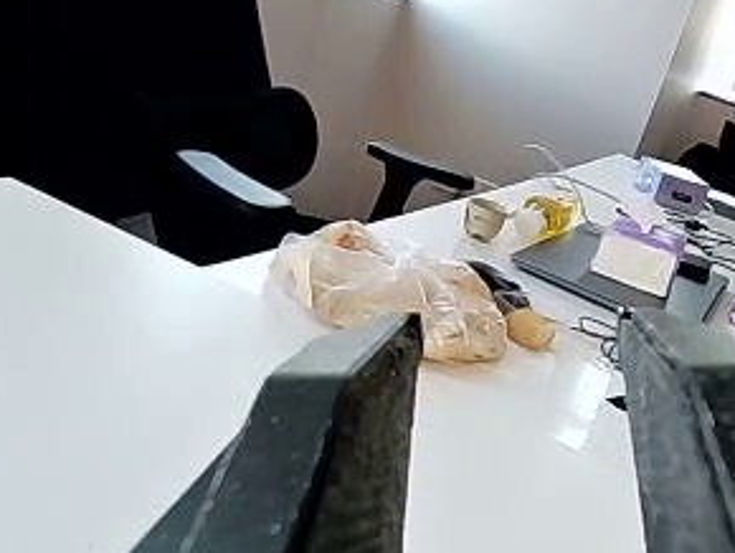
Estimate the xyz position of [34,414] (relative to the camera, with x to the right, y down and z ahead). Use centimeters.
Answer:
(-17.2, 7.3, 44.3)

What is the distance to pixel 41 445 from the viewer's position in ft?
1.39

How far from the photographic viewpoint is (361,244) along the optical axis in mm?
719

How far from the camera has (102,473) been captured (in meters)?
0.41

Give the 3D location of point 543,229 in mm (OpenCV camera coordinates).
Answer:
(226, -61, 966)

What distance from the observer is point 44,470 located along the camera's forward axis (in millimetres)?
405

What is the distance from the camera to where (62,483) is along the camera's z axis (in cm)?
40.0

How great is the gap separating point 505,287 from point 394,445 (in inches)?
25.99

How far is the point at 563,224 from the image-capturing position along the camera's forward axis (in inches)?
39.37

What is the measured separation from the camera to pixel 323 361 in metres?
0.08

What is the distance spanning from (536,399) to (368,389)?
541mm

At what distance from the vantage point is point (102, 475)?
41.0cm

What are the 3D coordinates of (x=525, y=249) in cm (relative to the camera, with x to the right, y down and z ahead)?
(19.1, -3.2, 91.0)

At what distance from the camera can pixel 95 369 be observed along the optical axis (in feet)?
1.62
